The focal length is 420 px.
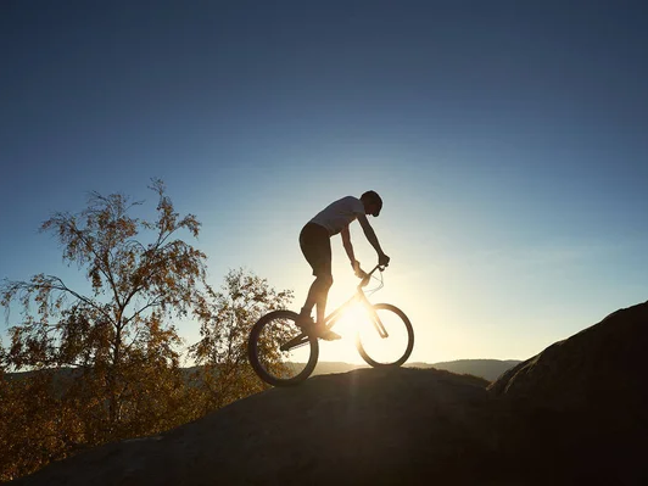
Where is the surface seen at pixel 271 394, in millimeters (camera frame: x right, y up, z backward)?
(-892, -2538, -7033)

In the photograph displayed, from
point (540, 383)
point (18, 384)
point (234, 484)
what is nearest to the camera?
point (234, 484)

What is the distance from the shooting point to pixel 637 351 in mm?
5895

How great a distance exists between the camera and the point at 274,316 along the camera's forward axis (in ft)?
23.8

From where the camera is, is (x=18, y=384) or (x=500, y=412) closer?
(x=500, y=412)

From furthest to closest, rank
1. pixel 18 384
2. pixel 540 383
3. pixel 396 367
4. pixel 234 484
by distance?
pixel 18 384
pixel 396 367
pixel 540 383
pixel 234 484

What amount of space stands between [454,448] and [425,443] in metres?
0.41

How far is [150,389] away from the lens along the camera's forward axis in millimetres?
20449

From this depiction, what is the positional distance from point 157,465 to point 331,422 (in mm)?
2423

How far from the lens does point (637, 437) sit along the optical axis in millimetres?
5556

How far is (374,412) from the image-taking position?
6193 millimetres

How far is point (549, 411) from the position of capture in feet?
19.9

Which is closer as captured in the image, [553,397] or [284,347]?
[553,397]

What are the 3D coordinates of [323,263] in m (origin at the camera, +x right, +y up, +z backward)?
(-0.01, -0.35, -6.98)

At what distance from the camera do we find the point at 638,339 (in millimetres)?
5954

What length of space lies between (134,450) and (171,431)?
685 mm

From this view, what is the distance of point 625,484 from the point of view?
536 cm

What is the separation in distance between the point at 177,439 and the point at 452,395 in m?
4.24

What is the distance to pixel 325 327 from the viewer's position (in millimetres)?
7136

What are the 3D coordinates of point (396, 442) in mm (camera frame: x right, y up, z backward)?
(997, -2758, -5796)

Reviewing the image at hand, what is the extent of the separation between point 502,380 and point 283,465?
13.4ft

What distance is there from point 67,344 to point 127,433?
508cm

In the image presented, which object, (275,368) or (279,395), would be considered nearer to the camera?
(279,395)
